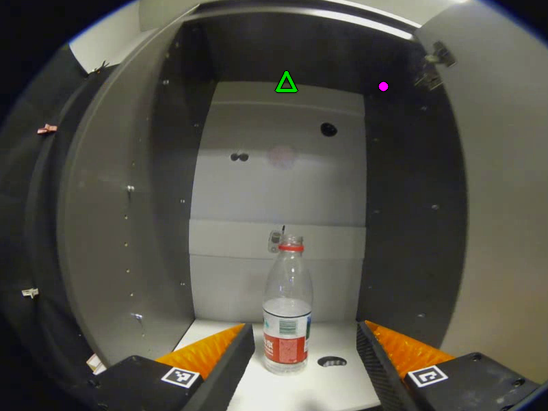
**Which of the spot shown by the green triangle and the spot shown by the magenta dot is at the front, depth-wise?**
the spot shown by the magenta dot

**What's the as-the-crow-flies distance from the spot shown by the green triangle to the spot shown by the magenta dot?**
22.8 cm

